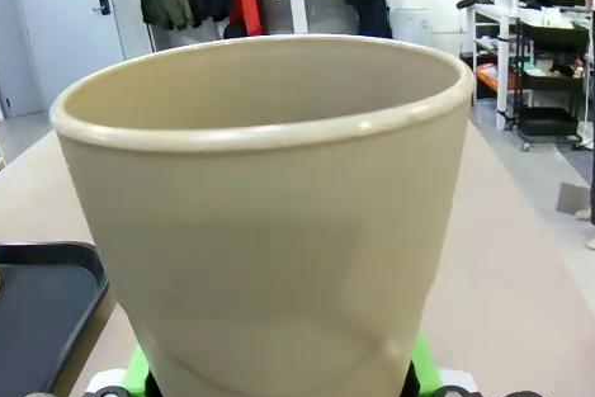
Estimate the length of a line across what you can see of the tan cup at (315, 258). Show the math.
Physical size ≈ 6.0 cm
Edge pixels: (100, 253), (436, 262)
Size in pixels = √((436 - 100)² + (262 - 253)²) = 336 px
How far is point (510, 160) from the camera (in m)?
2.177
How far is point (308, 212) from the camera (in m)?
0.060
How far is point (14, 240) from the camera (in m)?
0.373
